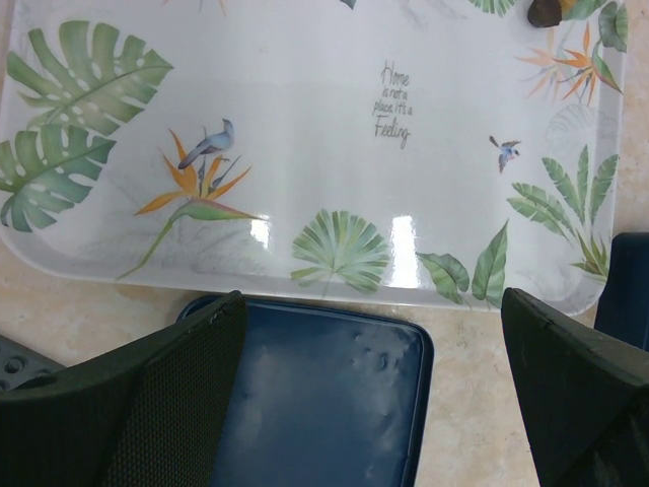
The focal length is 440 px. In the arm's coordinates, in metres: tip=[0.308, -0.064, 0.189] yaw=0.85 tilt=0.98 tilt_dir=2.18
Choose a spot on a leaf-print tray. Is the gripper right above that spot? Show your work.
Leaf-print tray: at (333, 149)
Going straight down, the gripper lands at: (297, 287)
Offset right in the image ≈ 0.023 m
Offset up in the image ≈ 0.098 m
Image right, in the arm's axes = (cos(yaw), sin(yaw)) = (cos(0.85), sin(0.85)) = (0.660, 0.751)
Image up, in the arm's axes = (-sin(yaw), cos(yaw)) = (-0.751, 0.660)
Move = offset right * image right + offset up * image up = 0.023 * (0.660, 0.751) + 0.098 * (-0.751, 0.660) = (-0.058, 0.082) m
New position = tip + move = (0.308, -0.064) + (-0.058, 0.082) = (0.250, 0.018) m
Distance to move = sqrt((-0.058)^2 + 0.082^2) = 0.100 m
Lined up (within 0.02 m)? 0.100 >= 0.02, so no
